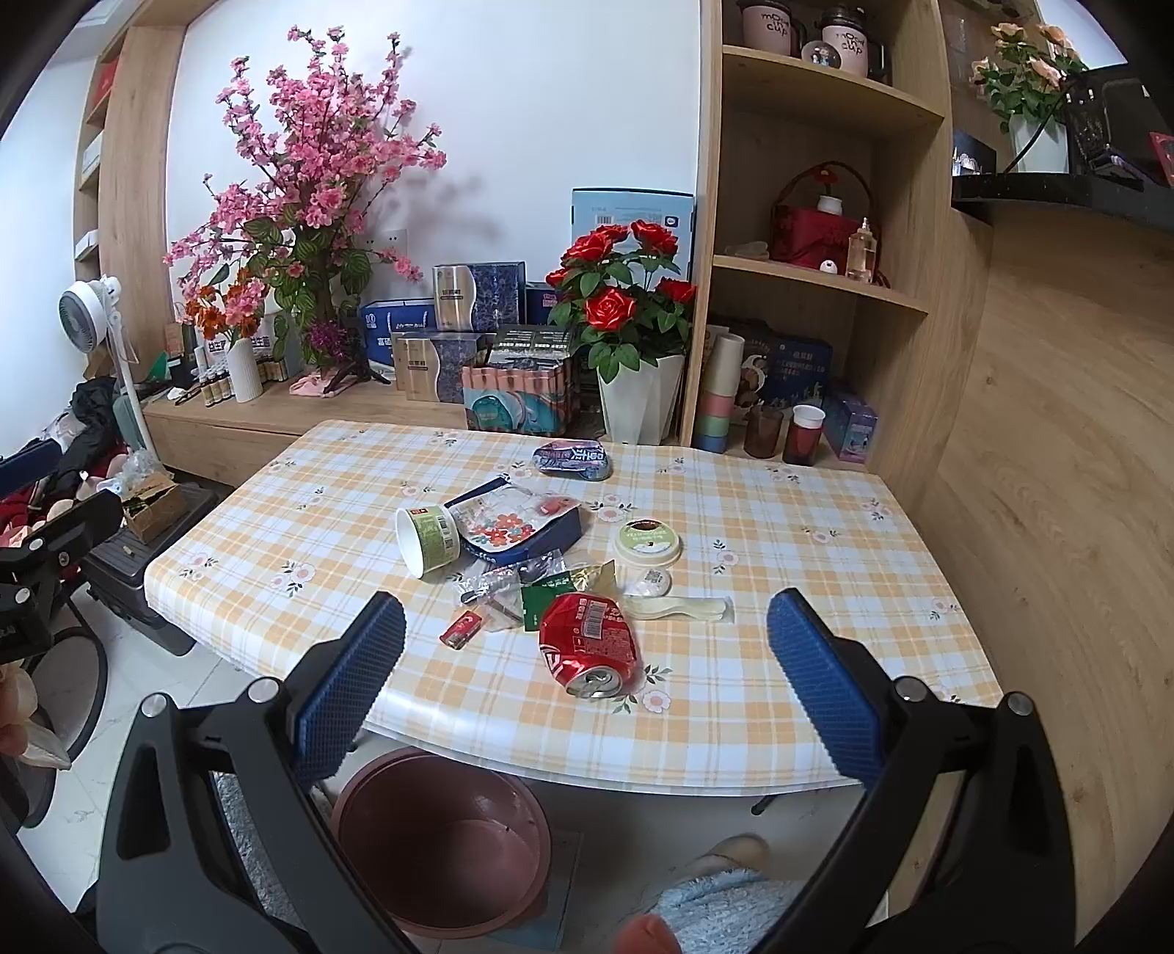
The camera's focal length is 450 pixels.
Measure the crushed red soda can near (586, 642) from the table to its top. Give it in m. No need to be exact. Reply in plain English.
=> I'd say 0.05 m.
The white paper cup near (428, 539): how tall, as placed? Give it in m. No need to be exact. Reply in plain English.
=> Its top is 0.08 m up.
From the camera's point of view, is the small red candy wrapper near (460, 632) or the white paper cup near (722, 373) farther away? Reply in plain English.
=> The white paper cup is further.
